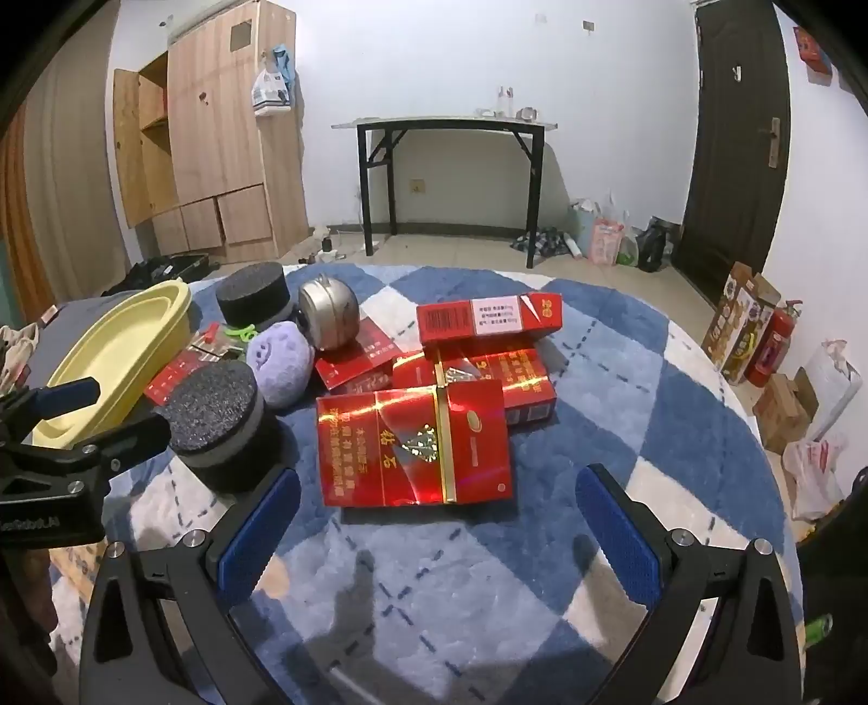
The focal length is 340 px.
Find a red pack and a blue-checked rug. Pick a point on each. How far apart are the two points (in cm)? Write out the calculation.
Red pack: at (420, 444), depth ≈ 14.9 cm
Blue-checked rug: at (498, 601), depth ≈ 12.4 cm
Offset in the image plane ≈ 7.8 cm
Depth offset = 14.9 - 12.4 = 2.5 cm
Total distance = √(offset in the image plane² + depth offset²) = √(7.8² + 2.5²) = 8.2 cm
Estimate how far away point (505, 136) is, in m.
1.452
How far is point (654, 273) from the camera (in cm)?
158.9
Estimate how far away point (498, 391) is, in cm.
15.2
